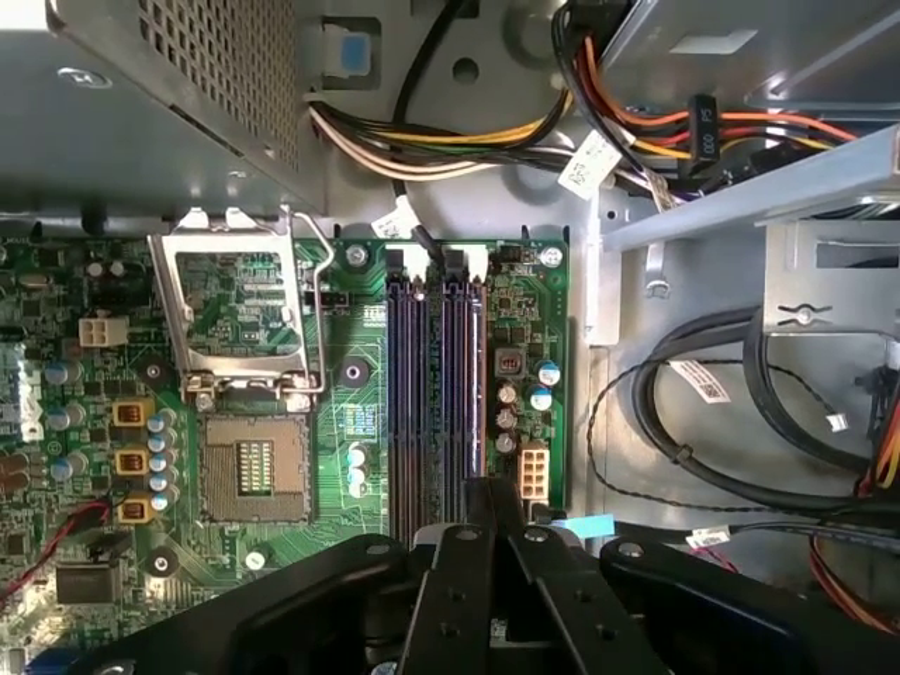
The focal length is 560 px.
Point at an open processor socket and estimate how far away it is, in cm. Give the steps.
Location: (252, 466)
Endpoints: (201, 468), (310, 468)
Size in the image = 310 − 201 = 109 px
Actual size ≈ 4.1 cm
Distance from the camera = focal length × actual size / size in the image = 560 × 4.1 / 109 = 21.1 cm
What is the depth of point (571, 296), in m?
0.22
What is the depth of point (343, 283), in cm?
20.5
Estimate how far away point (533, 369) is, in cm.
20.8
